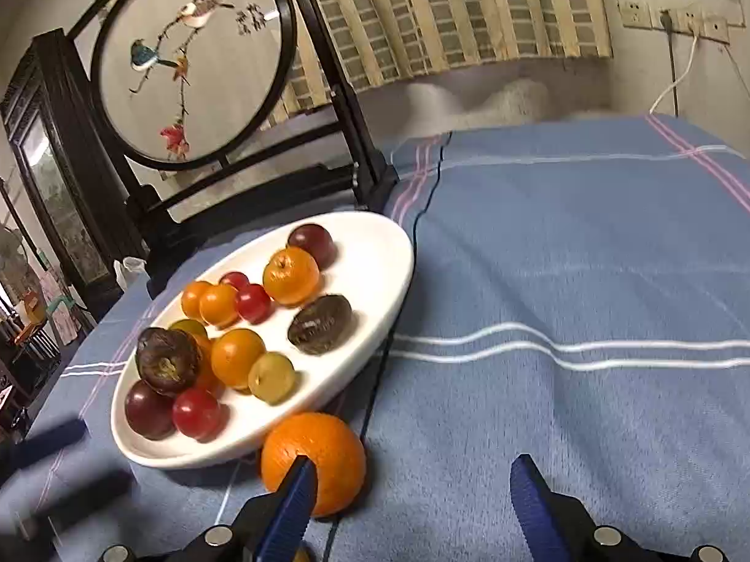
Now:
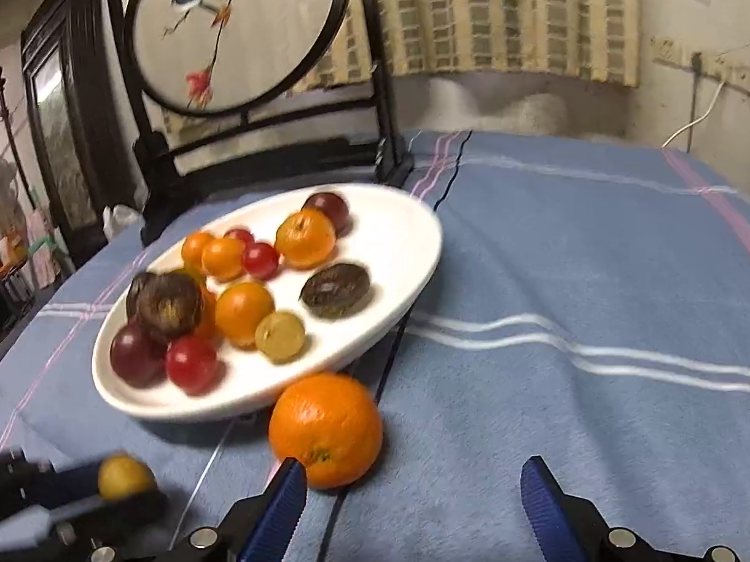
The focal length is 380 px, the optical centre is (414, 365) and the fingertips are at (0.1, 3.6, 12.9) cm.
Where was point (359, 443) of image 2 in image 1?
[339, 475]
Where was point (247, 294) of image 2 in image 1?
[237, 342]
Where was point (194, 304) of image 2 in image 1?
[190, 359]
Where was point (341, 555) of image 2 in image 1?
out of view
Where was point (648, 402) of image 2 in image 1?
[637, 394]
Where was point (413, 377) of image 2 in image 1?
[398, 399]
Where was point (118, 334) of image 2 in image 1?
[130, 392]
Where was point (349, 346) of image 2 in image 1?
[330, 379]
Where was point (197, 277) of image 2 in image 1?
[194, 329]
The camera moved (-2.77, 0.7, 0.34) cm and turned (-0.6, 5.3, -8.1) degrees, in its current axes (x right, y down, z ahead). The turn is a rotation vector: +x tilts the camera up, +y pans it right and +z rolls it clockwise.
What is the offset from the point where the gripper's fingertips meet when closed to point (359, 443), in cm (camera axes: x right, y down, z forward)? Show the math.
In image 1: (339, 475)
Lens distortion: small
Corrected for the turn = (339, 475) rotated by (0.6, -5.3, 8.1) degrees = (287, 459)
Shift in x = 287 - 359 = -72 px
Pixels from centre = 287 - 414 = -127 px
Depth = (focal length * move right - pixels from centre * move ahead) / shift = (380 * (-2.77) - (-127) * 0.34) / (-72) = (-1052.6 - (-43.18)) / (-72) = -1009.42 / (-72) = 14.0 cm
Right of the camera = (x - centre x) * depth / focal length = (359 - 414) * 14.0 / 380 = -2.0 cm
Down from the camera = (y - centre y) * depth / focal length = (443 - 365) * 14.0 / 380 = 2.9 cm
Offset = (right, down, depth) - fingertips = (-2.0, 2.9, 14.0) - (0.1, 3.6, 12.9) = (-2.1, -0.7, 1.1) cm
If I closed now, would that point be between the fingertips? maybe
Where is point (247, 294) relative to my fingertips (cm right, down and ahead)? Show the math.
In image 1: (237, 342)
Lens distortion: large, but it has little effect on this depth
Corrected for the turn = (237, 342) rotated by (0.6, -5.3, 8.1) degrees = (198, 308)
Shift in x = 198 - 247 = -49 px
Pixels from centre = 198 - 414 = -216 px
Depth = (focal length * move right - pixels from centre * move ahead) / shift = (380 * (-2.77) - (-216) * 0.34) / (-49) = (-1052.6 - (-73.44)) / (-49) = -979.16 / (-49) = 20.0 cm
Right of the camera ≈ -9.6 cm
Down from the camera ≈ -4.0 cm
Offset = (right, down, depth) - fingertips = (-9.6, -4.0, 20.0) - (0.1, 3.6, 12.9) = (-9.7, -7.6, 7.1) cm
If I closed now, would that point be between the fingertips? no
